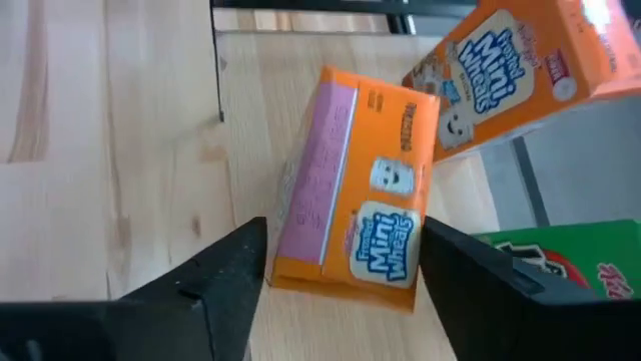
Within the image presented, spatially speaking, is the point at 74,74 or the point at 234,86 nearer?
the point at 234,86

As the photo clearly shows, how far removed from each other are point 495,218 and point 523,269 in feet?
0.675

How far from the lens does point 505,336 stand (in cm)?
6.4

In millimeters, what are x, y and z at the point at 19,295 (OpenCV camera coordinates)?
(-263, 102, 284)

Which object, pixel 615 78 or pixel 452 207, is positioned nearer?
pixel 615 78

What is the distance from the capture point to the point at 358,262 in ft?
0.304

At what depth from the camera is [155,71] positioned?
35.8cm

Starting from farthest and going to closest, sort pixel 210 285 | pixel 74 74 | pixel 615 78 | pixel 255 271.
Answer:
pixel 74 74 > pixel 615 78 > pixel 255 271 > pixel 210 285

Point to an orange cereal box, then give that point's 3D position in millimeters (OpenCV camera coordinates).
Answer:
[357, 191], at (11, 4, 97)

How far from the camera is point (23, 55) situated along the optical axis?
0.327m

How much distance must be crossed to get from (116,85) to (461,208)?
359 millimetres

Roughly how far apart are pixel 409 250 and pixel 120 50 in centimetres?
39.0

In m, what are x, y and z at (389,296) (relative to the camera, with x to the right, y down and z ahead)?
(0.020, 0.033, 0.091)

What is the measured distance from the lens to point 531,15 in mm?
152

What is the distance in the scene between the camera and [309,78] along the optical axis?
0.784 feet

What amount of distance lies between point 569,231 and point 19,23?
49.8 cm

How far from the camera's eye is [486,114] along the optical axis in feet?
0.611

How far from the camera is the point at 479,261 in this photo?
0.238 ft
